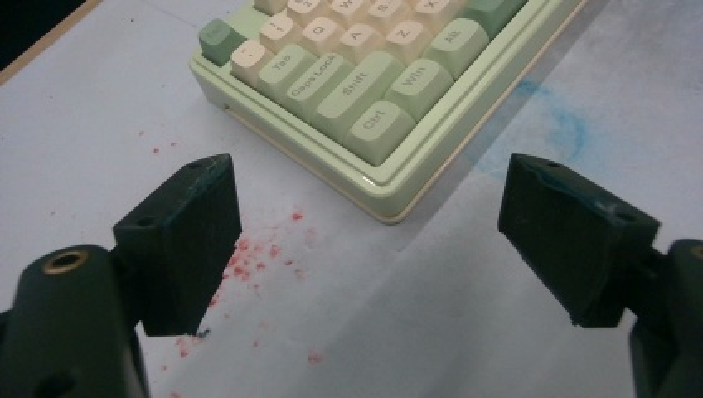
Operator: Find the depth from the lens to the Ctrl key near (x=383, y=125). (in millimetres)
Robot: Approx. 128 millimetres.
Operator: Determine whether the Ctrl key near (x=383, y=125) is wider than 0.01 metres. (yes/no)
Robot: Yes.
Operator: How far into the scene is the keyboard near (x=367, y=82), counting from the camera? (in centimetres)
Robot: Approx. 13.9 centimetres.
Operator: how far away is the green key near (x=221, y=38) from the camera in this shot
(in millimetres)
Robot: Approx. 172 millimetres.
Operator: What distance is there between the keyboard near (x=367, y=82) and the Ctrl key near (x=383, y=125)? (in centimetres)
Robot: Approx. 2.3 centimetres.
